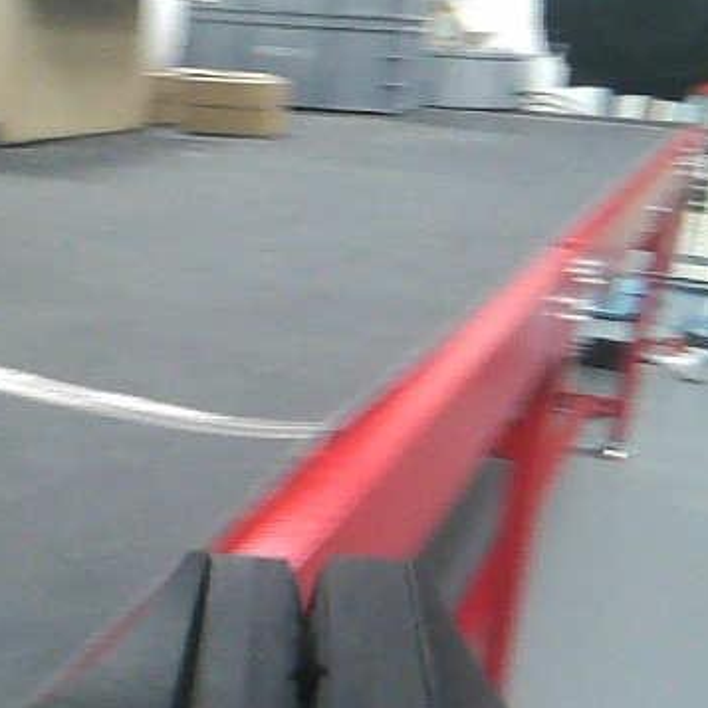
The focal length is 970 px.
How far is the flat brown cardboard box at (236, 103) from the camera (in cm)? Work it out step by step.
Actual span ≈ 19.6 cm
Endpoints: (180, 100), (285, 107)
Apparent span = √((285 - 180)² + (107 - 100)²) = 105 px
Distance = focal length × actual span / apparent span = 970 × 19.6 / 105 = 181.1 cm
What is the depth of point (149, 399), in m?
0.546
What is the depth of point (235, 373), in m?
0.595
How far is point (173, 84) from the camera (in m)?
1.776
